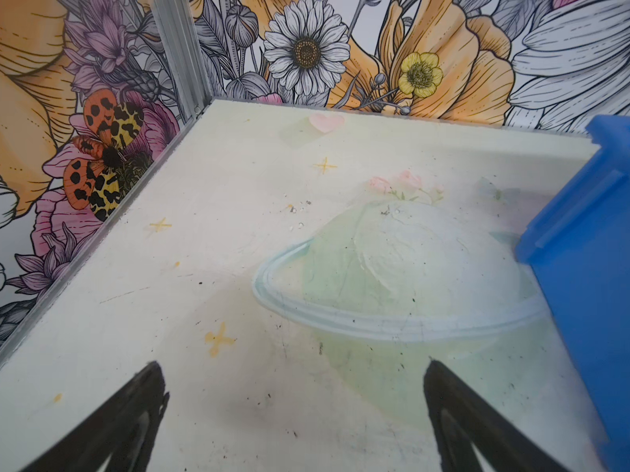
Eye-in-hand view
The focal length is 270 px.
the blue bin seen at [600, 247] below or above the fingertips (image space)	above
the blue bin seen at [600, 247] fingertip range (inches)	8.6
